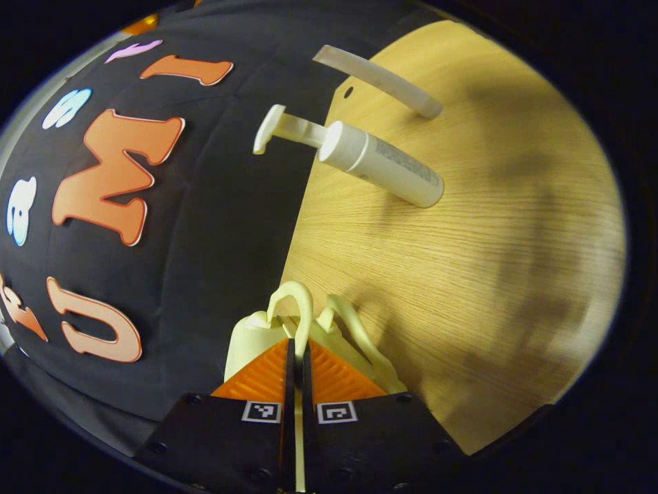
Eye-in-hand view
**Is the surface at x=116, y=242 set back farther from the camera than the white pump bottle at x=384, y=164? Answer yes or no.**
yes

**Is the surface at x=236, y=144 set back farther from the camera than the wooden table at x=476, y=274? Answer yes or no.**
yes

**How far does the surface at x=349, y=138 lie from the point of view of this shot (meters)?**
approximately 0.150 m

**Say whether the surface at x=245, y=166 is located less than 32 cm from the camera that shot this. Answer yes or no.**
no

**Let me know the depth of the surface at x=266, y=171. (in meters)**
approximately 0.569 m

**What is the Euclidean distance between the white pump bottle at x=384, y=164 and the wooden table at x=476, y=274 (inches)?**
approximately 5.1 in

